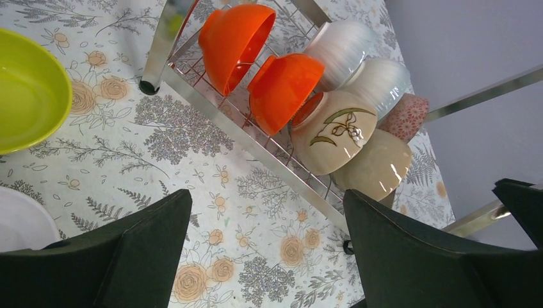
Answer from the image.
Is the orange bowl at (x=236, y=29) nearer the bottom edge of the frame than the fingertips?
no
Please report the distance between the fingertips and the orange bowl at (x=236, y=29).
20.1cm
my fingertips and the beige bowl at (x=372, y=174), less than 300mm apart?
yes
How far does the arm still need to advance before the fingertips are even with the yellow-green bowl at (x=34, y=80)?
14.4cm
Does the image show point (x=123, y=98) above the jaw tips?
yes
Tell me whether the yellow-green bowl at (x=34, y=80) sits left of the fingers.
yes
